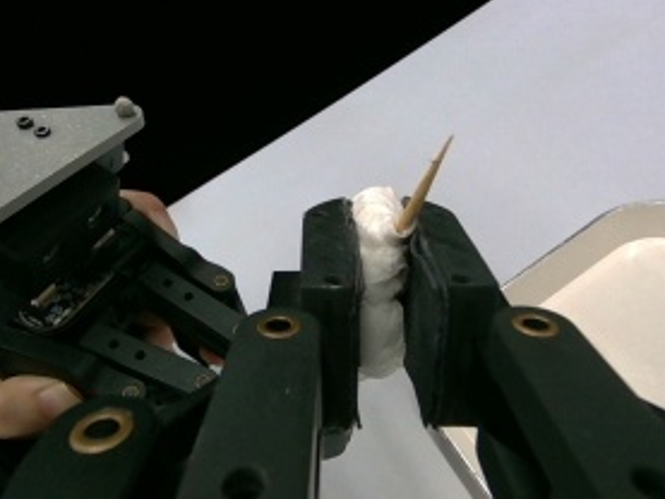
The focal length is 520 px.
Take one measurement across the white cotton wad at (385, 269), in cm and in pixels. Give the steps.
True size ≈ 3.9 cm
Opposite edges: (381, 187), (392, 374)
Size in pixels = √((392 - 381)² + (374 - 187)²) = 187 px
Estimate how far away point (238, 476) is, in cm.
4.8
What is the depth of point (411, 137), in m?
0.423
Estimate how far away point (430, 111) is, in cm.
44.2
